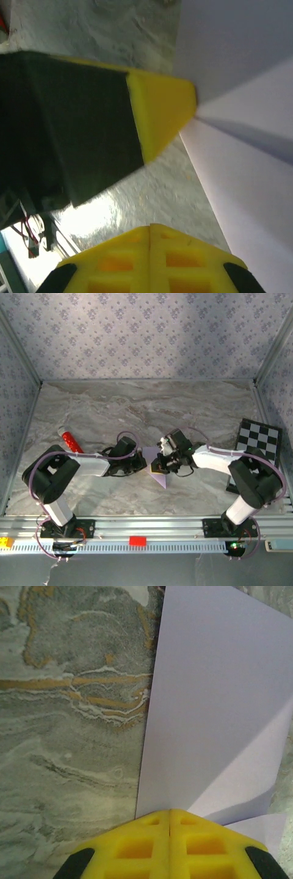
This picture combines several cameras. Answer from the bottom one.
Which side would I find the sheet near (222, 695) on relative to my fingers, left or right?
Right
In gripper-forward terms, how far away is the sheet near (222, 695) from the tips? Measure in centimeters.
2.8 cm
